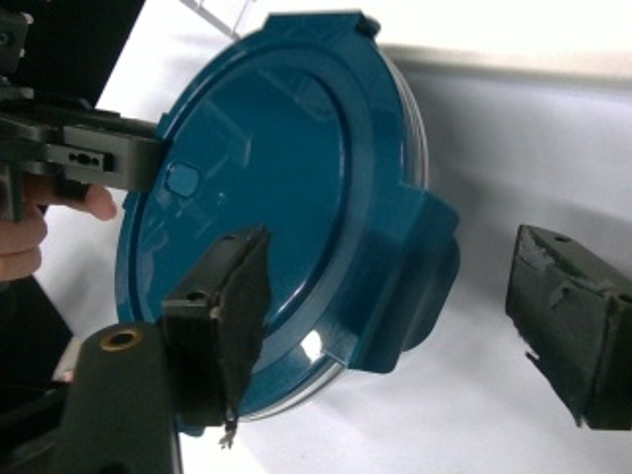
**How far does the camera sit from the point at column 318, row 417 (cm)?**
19 centimetres

**Compute the depth of the point at column 54, row 182 in camera coordinates. Measure in cm.**
25 centimetres

**How far is the point at column 318, row 417 away from the point at column 587, row 74 (cm)?**
17 centimetres

